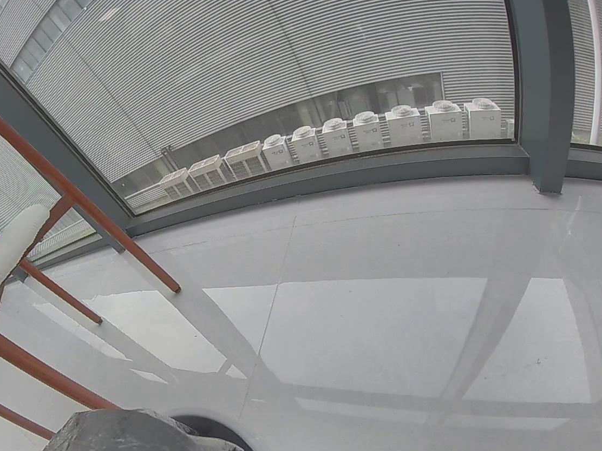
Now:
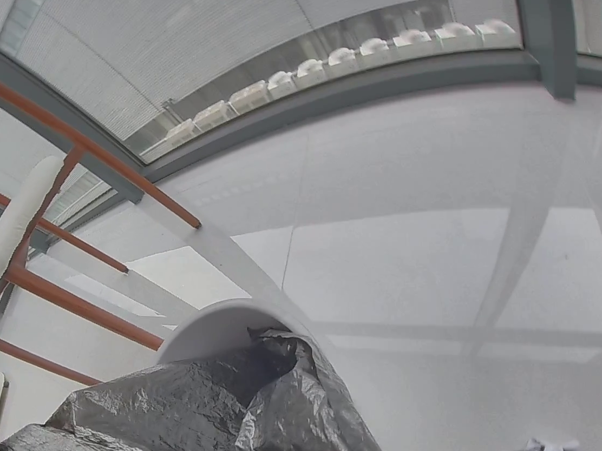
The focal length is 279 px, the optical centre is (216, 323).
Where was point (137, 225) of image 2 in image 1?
[118, 274]
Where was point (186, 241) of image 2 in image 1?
[166, 299]
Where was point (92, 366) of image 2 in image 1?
[50, 419]
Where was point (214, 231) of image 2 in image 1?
[194, 295]
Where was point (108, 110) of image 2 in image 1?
[106, 155]
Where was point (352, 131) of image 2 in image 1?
[340, 213]
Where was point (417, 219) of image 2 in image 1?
[396, 314]
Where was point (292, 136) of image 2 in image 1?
[281, 209]
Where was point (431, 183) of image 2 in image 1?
[413, 277]
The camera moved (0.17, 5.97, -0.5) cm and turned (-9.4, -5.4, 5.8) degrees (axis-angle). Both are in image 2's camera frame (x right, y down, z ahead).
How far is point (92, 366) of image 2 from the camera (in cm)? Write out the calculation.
Same point in image 1: (50, 419)
Lens distortion: too large to triangulate
Estimated depth ≈ 86.5 cm
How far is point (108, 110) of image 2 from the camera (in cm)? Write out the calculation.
Same point in image 1: (106, 155)
Lens distortion: too large to triangulate
Estimated depth ≈ 86.6 cm
